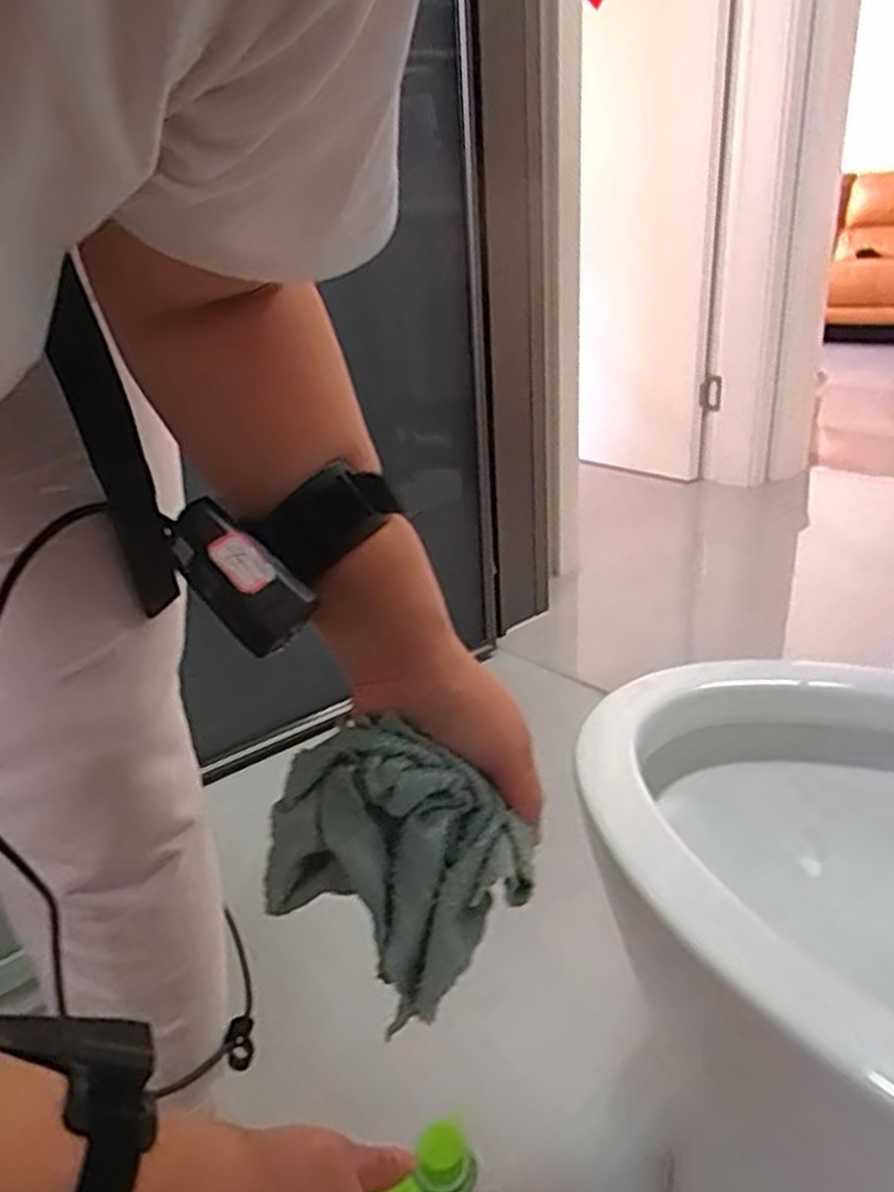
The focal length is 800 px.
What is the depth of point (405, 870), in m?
0.318
